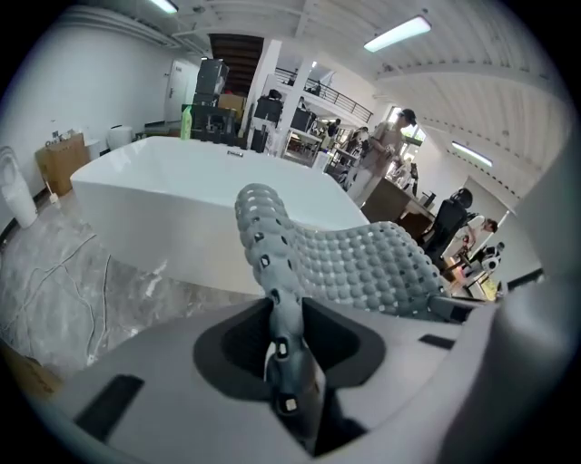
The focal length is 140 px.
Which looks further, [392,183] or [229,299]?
[392,183]

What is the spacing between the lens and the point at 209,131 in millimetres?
2211

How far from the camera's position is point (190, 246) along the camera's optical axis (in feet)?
1.539

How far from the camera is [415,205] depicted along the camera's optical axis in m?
1.033

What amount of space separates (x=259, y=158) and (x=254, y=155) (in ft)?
0.182

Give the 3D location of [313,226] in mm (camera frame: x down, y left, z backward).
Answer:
(-19, -82, -442)

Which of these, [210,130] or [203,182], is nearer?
[203,182]

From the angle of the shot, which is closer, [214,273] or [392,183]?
[214,273]

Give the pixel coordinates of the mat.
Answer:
[363, 263]

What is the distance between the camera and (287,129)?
2.553 m

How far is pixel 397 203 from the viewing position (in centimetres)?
113.5

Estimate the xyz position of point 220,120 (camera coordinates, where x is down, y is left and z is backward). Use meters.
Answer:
(-2.442, 1.495, -2.320)

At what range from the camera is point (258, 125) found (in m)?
2.149

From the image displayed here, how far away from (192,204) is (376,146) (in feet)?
6.099

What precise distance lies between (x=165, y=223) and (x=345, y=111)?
799.1cm

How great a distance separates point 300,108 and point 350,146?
7.250 ft

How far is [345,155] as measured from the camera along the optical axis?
9.734 feet

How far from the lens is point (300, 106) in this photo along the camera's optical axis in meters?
2.614
